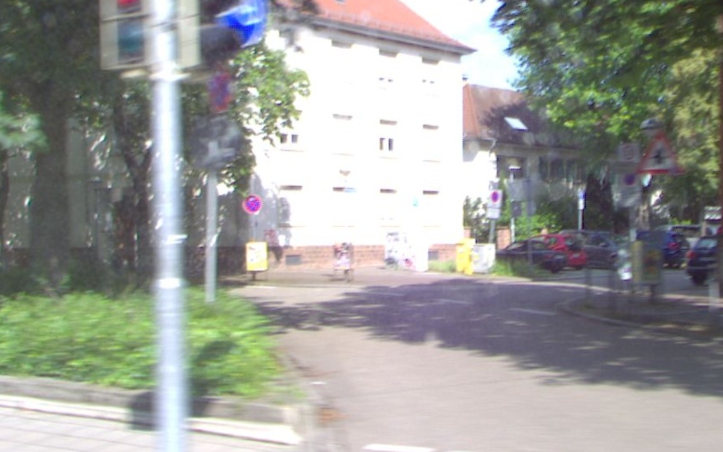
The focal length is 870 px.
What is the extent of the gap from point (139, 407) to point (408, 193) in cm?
3338

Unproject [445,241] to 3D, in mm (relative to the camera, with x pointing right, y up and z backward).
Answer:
(4106, -721, -42124)

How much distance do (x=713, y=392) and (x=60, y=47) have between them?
26.3ft

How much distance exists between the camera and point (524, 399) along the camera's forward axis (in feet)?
26.7

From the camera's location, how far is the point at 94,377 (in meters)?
8.11

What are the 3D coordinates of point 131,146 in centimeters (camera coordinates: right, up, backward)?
(-837, 277, -3237)

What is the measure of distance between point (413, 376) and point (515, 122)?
47.5 meters

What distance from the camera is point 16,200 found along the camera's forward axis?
39.6 m

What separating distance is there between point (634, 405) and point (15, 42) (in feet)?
24.4

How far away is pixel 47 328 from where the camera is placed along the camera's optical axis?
29.3 feet

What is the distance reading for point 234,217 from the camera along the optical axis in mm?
35323

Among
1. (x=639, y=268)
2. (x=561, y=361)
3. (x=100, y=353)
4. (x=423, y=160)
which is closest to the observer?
(x=100, y=353)

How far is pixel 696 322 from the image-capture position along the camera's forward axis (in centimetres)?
1431

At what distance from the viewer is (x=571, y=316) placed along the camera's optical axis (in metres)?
16.2

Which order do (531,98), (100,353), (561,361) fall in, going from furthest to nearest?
(531,98)
(561,361)
(100,353)

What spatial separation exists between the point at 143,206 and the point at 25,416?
25606 millimetres

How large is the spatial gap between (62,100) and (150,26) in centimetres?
742

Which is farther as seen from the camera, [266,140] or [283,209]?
[283,209]

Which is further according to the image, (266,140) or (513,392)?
(266,140)

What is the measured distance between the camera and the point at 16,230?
39.7 m

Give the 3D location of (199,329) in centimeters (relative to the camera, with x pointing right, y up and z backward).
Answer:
(-167, -104, -909)

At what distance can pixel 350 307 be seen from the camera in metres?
18.9

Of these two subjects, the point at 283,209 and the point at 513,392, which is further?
the point at 283,209
